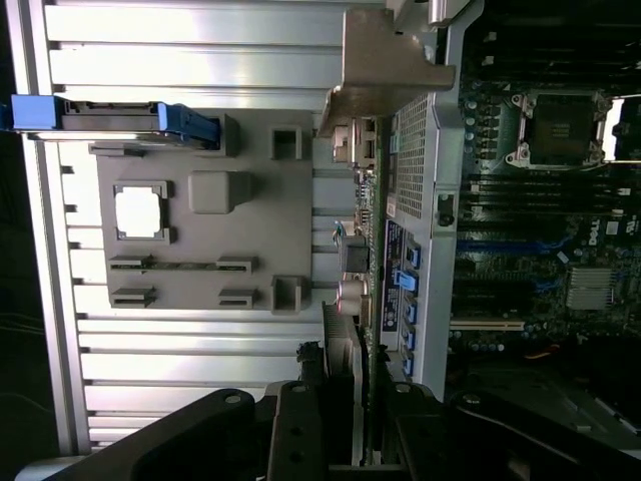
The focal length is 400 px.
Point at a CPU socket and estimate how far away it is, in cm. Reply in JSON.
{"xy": [562, 125], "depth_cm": 37.8}
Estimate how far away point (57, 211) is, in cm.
41.3
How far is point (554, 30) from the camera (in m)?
0.361
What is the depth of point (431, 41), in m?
0.242
